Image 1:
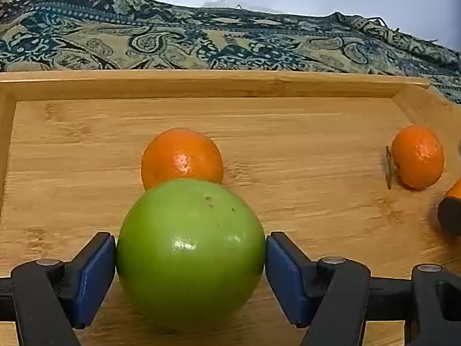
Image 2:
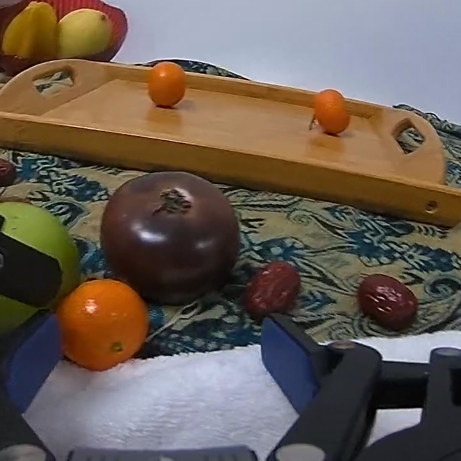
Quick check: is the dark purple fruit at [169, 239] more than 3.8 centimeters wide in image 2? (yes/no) yes
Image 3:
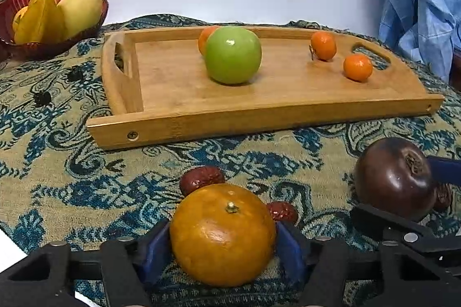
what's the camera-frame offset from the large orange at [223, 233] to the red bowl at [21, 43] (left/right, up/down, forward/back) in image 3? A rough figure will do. left: 32 centimeters, up: 21 centimeters, forward: 26 centimeters
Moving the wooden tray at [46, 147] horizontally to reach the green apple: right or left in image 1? right
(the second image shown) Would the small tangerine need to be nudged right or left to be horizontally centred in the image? right
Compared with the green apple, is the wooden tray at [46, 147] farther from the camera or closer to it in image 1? farther
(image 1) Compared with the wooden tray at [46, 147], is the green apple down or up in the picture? down
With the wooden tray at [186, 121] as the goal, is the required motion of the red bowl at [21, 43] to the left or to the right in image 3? right
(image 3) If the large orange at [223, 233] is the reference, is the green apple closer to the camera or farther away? farther
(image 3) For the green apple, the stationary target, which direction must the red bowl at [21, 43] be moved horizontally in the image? right
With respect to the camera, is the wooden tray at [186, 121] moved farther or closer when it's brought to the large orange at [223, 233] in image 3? closer
